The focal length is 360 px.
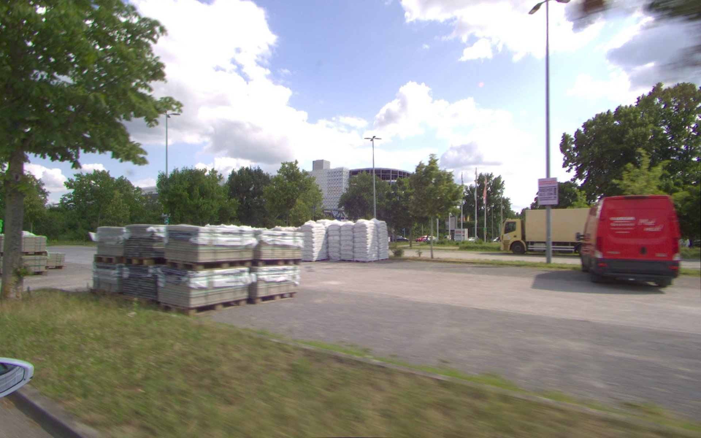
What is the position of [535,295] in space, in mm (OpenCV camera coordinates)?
(4767, 1729, 9284)

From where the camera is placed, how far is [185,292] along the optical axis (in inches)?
228

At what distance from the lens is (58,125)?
6.00 meters

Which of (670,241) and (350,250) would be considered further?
(350,250)

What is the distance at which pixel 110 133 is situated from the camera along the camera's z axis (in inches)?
250

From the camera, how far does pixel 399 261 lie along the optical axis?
19432 mm

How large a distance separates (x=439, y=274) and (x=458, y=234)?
53.1 m

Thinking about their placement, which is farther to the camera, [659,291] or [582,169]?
[582,169]

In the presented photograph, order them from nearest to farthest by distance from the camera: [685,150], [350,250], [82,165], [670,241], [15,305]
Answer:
[15,305]
[82,165]
[670,241]
[350,250]
[685,150]

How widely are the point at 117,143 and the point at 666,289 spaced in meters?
14.6

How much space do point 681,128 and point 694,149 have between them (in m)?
4.81

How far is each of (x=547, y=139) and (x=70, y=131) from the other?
1798 centimetres

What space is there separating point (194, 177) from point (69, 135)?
92.6 ft

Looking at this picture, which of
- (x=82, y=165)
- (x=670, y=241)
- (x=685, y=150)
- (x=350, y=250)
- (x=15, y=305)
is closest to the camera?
(x=15, y=305)

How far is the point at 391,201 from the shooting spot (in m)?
38.4

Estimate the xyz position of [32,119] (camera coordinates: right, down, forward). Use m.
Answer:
(-5.44, -1.74, 6.12)

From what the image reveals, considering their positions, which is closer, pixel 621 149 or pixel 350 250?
pixel 350 250

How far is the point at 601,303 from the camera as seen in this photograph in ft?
27.3

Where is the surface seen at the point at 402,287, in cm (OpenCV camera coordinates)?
(148, 170, 1038)

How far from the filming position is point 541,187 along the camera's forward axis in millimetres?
17009

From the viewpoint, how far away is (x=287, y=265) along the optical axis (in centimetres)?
775

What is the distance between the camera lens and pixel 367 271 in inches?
583

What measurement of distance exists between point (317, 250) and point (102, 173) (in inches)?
1983
